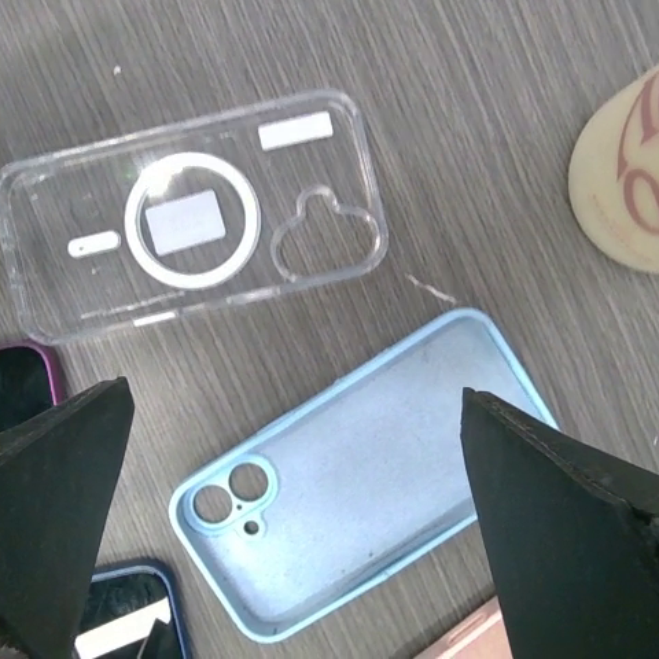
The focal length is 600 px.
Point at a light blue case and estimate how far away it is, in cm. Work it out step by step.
Pixel: (363, 504)
Edges: (207, 579), (525, 375)
Size in the image = sqrt((525 - 207)^2 + (579 - 375)^2) = 378 px
Real size: about 15.2 cm
Depth = focal length * real size / size in the image = 600 * 15.2 / 378 = 24.1 cm
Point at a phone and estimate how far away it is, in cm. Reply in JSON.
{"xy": [132, 628], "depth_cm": 24.1}
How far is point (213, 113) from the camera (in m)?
0.242
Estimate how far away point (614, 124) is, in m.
0.205
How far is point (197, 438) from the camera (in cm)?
24.6
